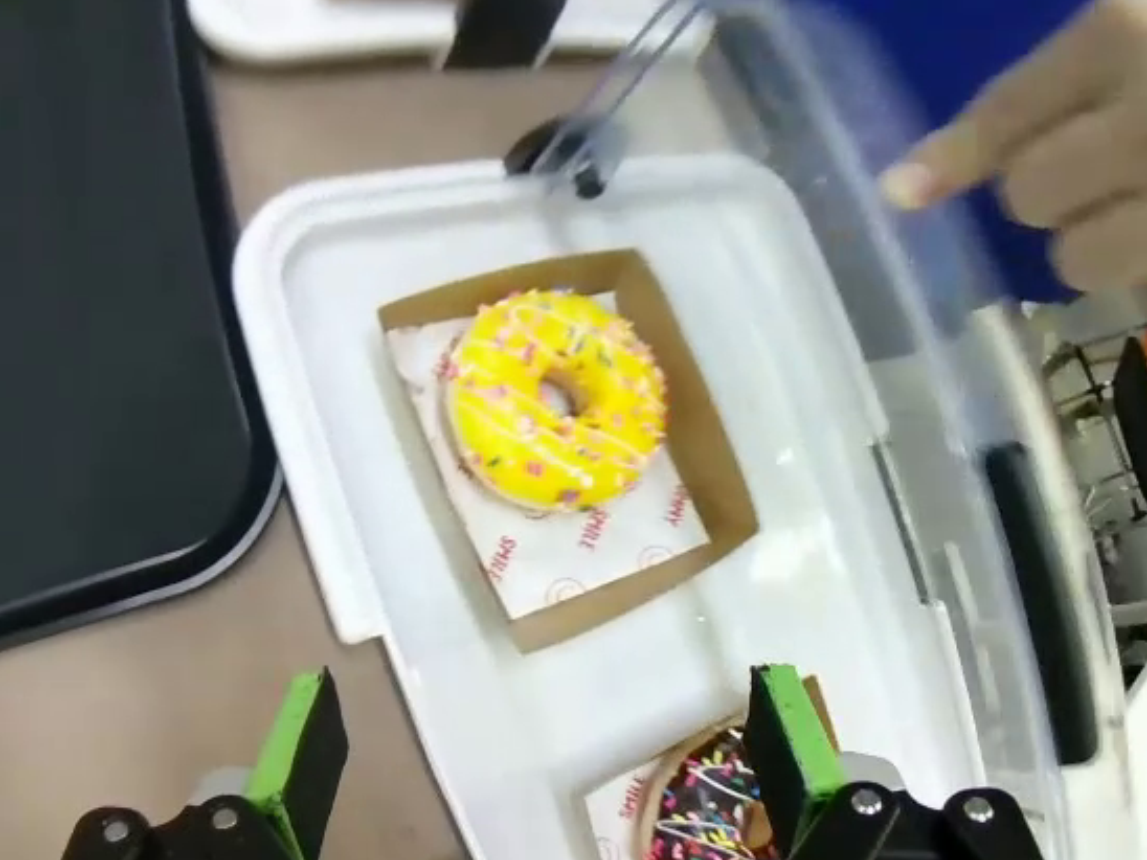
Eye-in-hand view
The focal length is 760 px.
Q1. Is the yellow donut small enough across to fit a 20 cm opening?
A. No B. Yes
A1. B

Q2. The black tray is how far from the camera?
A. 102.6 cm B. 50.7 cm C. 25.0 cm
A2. C

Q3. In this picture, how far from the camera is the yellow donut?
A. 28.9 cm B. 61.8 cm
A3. A

